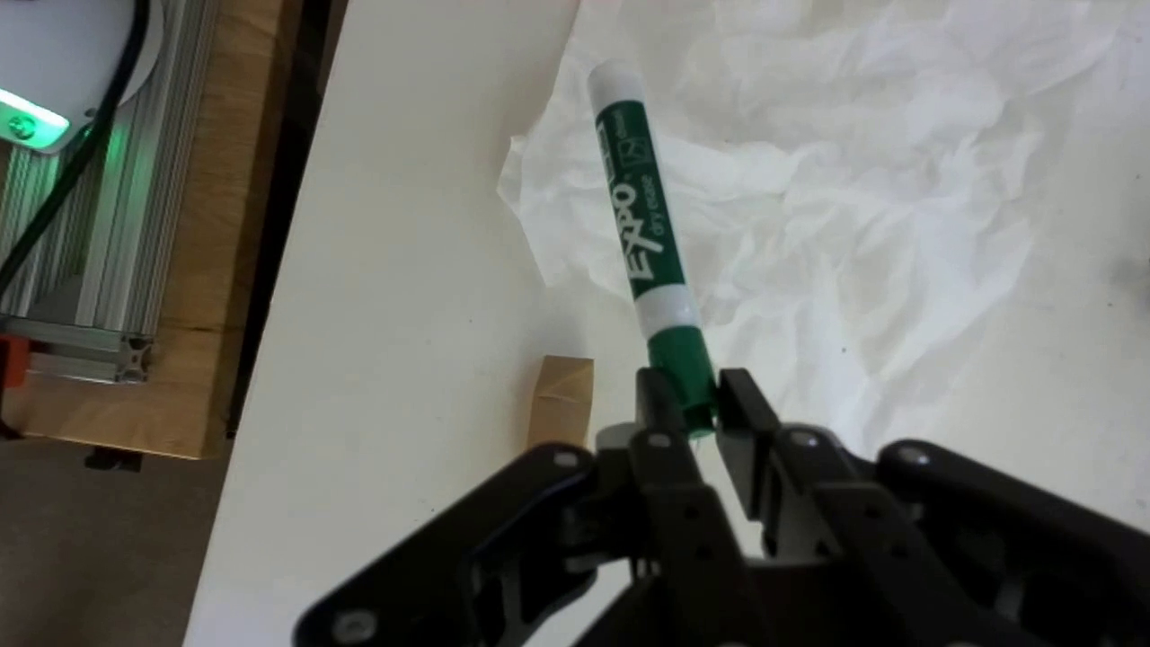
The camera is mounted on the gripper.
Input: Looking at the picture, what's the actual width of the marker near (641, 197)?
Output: 1.6 cm
